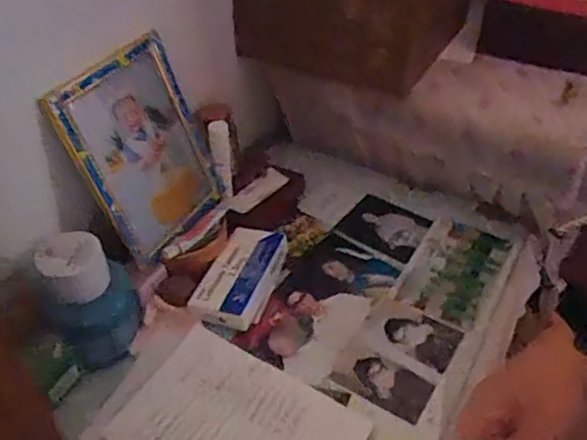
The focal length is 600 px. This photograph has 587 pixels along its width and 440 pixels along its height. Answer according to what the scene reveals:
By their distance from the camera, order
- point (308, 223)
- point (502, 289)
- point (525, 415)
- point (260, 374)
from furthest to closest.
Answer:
point (308, 223) > point (502, 289) > point (260, 374) > point (525, 415)

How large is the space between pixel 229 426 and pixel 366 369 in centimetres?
13.9

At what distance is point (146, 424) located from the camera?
1.680 feet

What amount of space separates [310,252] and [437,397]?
0.694ft

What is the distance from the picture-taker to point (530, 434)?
39.2 centimetres

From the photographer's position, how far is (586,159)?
61.7cm

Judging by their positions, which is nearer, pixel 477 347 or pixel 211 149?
pixel 477 347

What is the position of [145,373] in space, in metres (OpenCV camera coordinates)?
(-0.137, 0.142, 0.547)

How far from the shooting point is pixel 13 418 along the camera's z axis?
35.6cm

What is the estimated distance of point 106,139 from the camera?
541 millimetres

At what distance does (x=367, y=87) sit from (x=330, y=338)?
11.60 inches

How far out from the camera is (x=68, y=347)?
525 mm

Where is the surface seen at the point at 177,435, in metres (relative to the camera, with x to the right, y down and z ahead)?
(-0.099, 0.184, 0.507)

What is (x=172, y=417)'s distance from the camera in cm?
52.0

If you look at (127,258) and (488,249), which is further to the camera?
(488,249)

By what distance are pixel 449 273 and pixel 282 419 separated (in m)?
0.250

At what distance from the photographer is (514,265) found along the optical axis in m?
0.660

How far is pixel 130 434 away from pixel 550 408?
0.330 meters

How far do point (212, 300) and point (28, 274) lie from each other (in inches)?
6.73

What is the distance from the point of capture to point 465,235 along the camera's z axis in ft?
2.276

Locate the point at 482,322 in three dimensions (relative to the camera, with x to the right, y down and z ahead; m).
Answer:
(0.186, 0.101, 0.601)

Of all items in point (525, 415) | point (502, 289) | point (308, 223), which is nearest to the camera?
point (525, 415)

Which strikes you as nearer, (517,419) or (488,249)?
(517,419)
